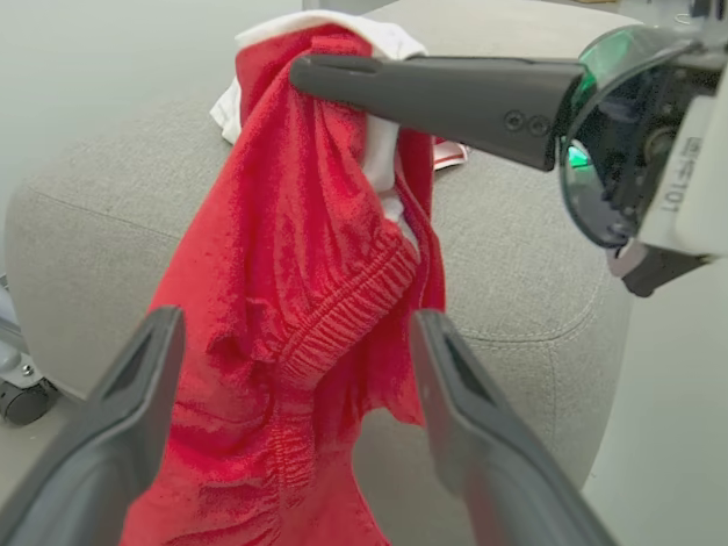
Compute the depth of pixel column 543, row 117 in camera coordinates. 15.1 cm.
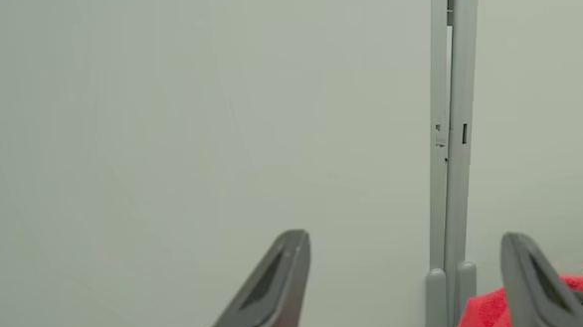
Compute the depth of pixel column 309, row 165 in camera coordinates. 74.8 cm.
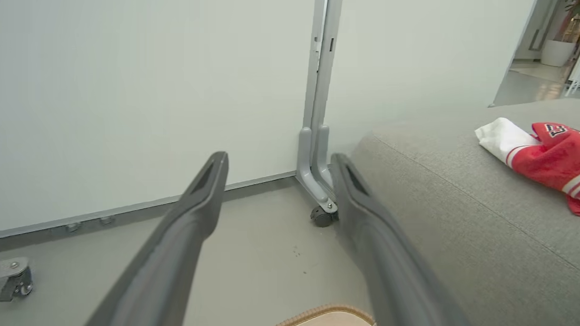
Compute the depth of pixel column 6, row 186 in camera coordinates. 50.7 cm.
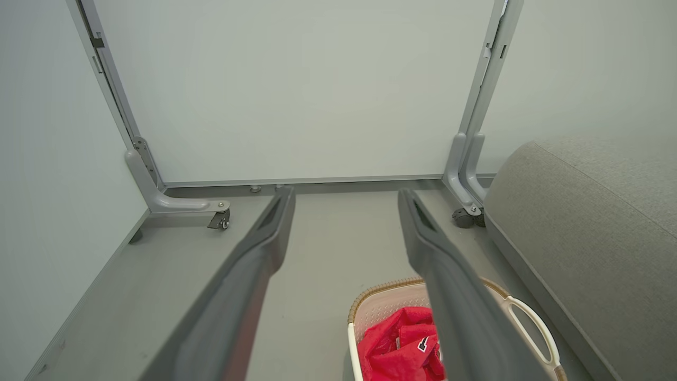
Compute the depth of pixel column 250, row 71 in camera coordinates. 66.2 cm.
